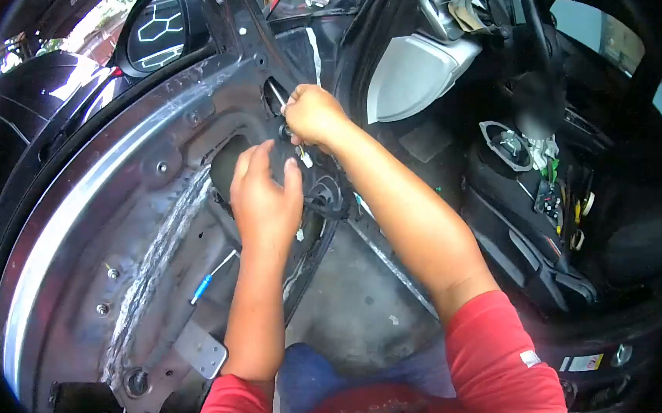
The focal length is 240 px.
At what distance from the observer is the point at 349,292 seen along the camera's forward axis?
3.520 ft

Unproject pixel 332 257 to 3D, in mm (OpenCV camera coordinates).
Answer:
(8, 251, 1154)

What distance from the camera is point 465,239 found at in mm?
258

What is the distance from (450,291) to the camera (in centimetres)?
26.1

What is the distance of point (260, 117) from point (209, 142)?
10.1cm

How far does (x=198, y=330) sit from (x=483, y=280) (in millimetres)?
417

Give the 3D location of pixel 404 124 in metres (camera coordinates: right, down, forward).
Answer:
(0.373, -0.410, 1.095)

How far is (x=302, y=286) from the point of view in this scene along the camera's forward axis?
0.645 m

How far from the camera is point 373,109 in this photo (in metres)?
0.661

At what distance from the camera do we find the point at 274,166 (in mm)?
390

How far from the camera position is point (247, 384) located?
0.251 m

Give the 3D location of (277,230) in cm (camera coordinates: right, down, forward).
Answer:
(-6.1, 2.8, 26.8)

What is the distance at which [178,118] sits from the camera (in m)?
0.196

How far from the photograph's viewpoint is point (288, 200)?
10.90 inches

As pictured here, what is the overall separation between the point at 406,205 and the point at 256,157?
0.632ft

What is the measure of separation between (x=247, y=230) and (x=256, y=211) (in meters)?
0.028
